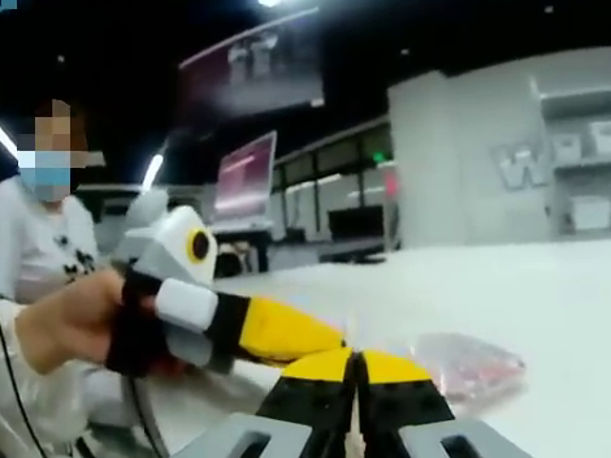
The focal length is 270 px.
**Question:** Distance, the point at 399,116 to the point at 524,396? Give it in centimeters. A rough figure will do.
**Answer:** About 353 cm.

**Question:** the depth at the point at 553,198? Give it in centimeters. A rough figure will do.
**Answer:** About 178 cm.

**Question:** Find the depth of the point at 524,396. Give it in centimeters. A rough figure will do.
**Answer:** About 10 cm.

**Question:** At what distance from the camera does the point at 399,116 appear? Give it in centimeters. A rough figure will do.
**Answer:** About 311 cm.

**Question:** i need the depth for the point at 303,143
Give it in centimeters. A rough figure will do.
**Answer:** About 486 cm.

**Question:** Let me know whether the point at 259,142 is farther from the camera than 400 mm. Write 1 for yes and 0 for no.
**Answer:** 1

